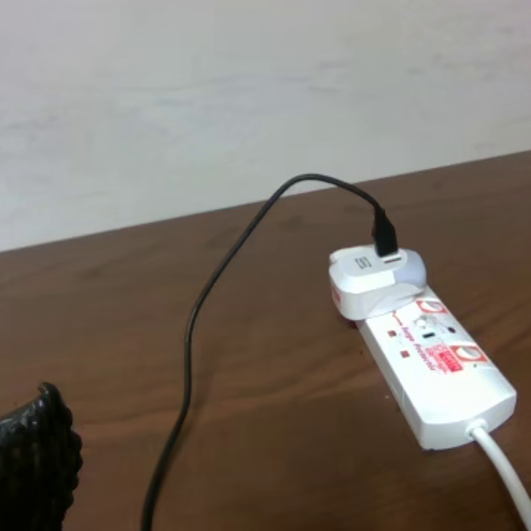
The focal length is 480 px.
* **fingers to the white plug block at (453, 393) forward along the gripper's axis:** 6.0 inches.
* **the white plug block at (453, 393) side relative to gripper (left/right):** Right.
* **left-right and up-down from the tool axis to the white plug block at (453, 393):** Right by 3.4 inches, down by 4.5 inches.
